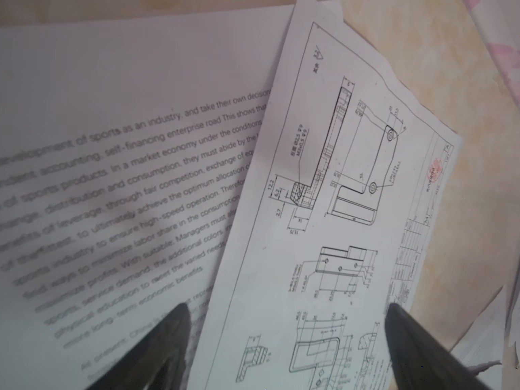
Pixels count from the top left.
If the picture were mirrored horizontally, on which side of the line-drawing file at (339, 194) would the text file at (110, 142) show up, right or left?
right
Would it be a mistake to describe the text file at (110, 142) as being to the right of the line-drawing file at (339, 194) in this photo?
yes
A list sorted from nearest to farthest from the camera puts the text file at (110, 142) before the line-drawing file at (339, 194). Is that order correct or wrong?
correct
